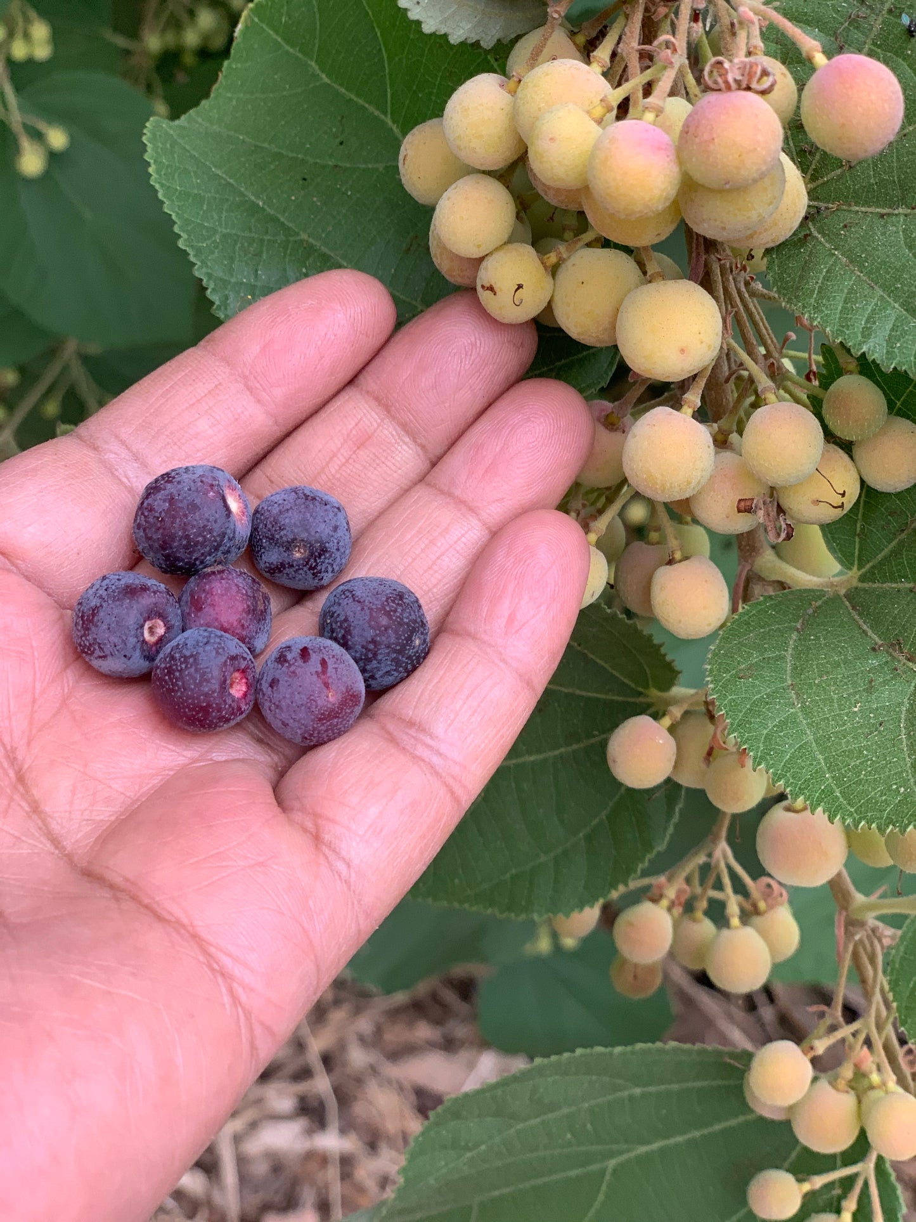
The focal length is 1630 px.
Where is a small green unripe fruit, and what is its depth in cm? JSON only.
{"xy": [826, 1118], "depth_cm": 27.6}
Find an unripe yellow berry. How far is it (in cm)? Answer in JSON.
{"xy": [800, 846], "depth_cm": 27.4}
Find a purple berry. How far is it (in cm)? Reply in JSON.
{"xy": [192, 519], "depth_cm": 28.5}
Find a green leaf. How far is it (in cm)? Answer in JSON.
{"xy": [563, 788], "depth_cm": 31.0}
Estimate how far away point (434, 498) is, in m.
0.298
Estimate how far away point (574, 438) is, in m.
0.280
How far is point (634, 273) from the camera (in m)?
0.248
